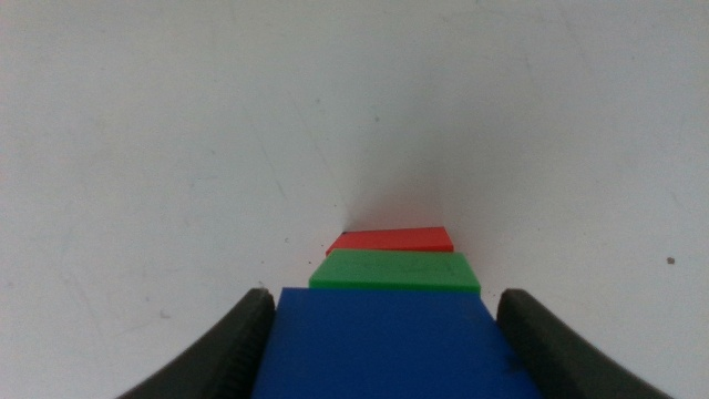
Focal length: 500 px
How far does the camera sit from the blue cube at pixel (387, 345)? Use inches.
About 5.0 inches
Using depth, how far is the blue cube at pixel (387, 345) from the spot at pixel (407, 83)? Use inches.
About 5.7 inches
Give me the range from the camera to the spot at pixel (632, 156). Use inches.
About 9.1 inches
